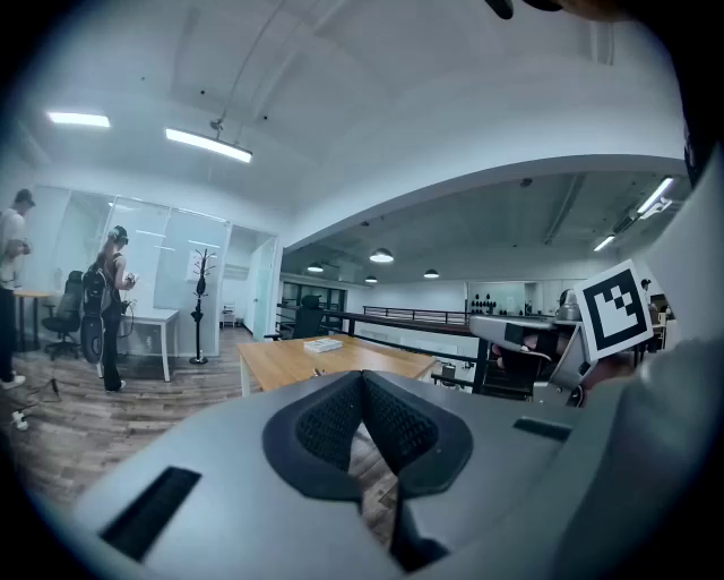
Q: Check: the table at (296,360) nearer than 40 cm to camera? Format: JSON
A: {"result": false}
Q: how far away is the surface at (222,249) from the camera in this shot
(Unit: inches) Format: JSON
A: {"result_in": 105.3}
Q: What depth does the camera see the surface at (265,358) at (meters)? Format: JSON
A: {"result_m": 0.925}
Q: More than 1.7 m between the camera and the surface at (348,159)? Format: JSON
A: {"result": true}
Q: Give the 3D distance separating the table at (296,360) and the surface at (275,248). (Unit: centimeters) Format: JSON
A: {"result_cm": 318.7}
